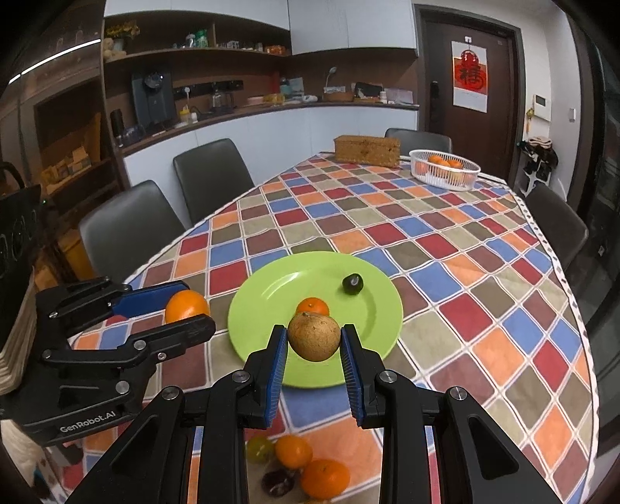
<question>Point [304, 172] is how far from the camera?</question>
<answer>80.0 cm</answer>
<question>Depth reading at point [351, 94]?</question>
<answer>160.3 cm</answer>
<question>Given 100 cm, is point [379, 259] nearer the camera than that? Write 1 for yes and 0 for no.</question>
<answer>1</answer>
<question>how far between point [298, 101] and point [304, 172]</question>
<answer>145.9 cm</answer>
<question>What is the depth value of point [114, 338]?</question>
<answer>27.7 cm</answer>
<question>Between point [336, 216] and point [321, 126], which is further from where the shot was taken?</question>
<answer>point [321, 126]</answer>
